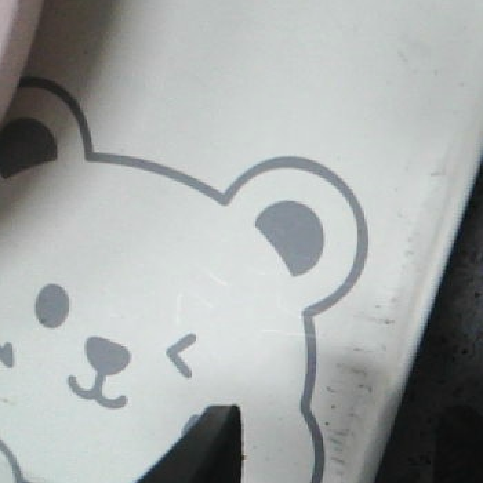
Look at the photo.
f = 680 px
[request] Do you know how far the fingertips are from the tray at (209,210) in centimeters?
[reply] 6.5cm
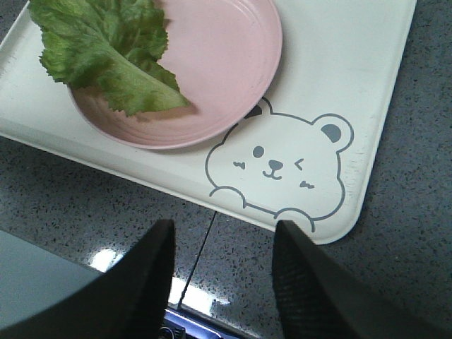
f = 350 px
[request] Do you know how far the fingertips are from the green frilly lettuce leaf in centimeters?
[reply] 25.4cm
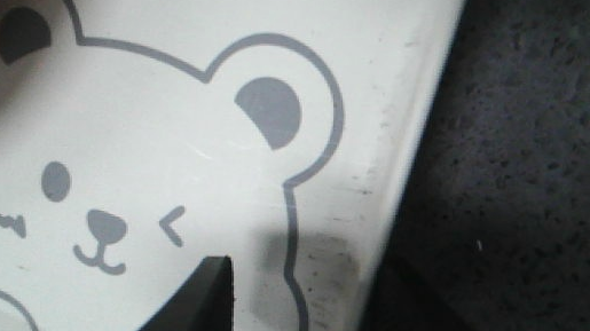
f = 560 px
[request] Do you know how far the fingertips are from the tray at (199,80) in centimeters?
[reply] 5.5cm
